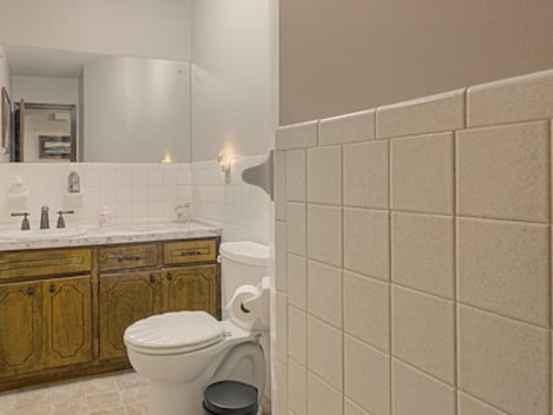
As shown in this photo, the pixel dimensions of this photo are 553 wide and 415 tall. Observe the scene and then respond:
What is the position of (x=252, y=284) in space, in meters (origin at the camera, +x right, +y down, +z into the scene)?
(-0.13, 0.36, 2.17)

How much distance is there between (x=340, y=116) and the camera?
0.83m

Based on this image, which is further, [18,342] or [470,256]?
[18,342]

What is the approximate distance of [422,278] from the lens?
2.25 ft

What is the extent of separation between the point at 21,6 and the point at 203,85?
4.15 feet

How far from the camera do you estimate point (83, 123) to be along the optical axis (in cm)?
287

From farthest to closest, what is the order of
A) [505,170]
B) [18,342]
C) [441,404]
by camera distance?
[18,342]
[441,404]
[505,170]

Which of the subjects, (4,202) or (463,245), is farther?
(4,202)

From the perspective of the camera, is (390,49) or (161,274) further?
(161,274)

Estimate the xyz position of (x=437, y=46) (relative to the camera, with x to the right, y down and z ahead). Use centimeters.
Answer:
(23, -23, 66)

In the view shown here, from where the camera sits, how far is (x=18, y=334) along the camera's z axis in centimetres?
224

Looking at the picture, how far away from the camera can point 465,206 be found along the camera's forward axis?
619mm

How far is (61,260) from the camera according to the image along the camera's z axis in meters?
2.34

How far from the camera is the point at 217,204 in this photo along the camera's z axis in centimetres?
282

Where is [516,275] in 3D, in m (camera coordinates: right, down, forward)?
(0.28, 0.08, 0.57)

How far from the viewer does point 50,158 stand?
277 cm

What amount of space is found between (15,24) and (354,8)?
8.72ft

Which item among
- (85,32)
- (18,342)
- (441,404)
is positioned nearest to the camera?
(441,404)

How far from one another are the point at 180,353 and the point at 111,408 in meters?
0.70

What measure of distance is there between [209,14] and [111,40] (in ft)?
2.32

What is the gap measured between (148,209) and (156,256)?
0.60m

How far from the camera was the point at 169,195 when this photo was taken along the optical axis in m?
3.15

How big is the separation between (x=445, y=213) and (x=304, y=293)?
0.40 meters
